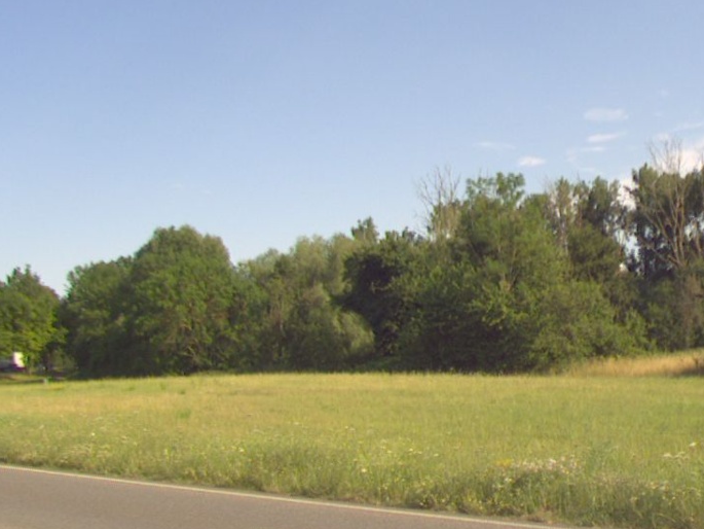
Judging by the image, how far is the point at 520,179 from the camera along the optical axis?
67.0 metres

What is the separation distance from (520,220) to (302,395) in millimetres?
44996

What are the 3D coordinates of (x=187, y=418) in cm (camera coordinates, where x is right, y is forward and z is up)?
(-415, 2711, -388)

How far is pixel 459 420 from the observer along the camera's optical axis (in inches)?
926

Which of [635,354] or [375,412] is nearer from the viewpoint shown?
[375,412]

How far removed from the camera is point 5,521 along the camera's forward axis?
11851mm

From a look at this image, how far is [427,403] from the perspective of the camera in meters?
28.2

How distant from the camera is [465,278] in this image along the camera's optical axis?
224 ft

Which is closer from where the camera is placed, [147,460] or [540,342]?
[147,460]

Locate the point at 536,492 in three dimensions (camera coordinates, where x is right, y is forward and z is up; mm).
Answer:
(1944, 10494, -2317)

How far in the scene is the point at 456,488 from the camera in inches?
454

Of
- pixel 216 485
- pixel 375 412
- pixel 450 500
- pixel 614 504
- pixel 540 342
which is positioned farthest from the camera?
pixel 540 342

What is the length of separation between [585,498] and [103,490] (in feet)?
25.9

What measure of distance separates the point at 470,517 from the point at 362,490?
7.21 ft

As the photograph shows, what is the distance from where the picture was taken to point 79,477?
17.7 metres

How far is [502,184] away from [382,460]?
53.1 metres

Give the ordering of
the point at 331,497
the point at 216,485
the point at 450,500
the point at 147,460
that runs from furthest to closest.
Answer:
the point at 147,460 → the point at 216,485 → the point at 331,497 → the point at 450,500

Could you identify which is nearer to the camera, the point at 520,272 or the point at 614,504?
the point at 614,504

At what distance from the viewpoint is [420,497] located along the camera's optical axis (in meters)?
11.8

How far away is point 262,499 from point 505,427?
8866 millimetres

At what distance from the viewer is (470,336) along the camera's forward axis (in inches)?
2695

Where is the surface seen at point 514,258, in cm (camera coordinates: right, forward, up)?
(1143, 7123, 40)

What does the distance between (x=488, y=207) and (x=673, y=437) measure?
51.3m
